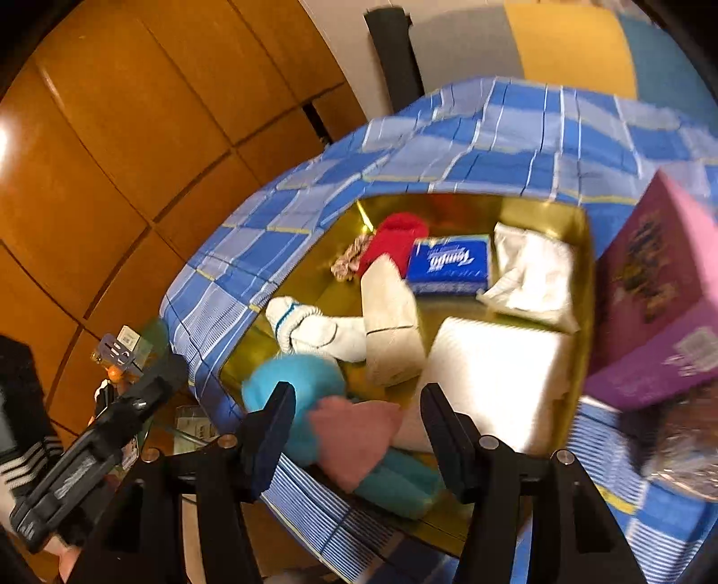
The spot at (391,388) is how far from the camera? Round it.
~0.21 m

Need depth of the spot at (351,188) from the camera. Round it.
~0.45 m

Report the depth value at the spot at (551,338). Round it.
~0.16 m

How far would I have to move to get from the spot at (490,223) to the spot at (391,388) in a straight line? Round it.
~0.20 m

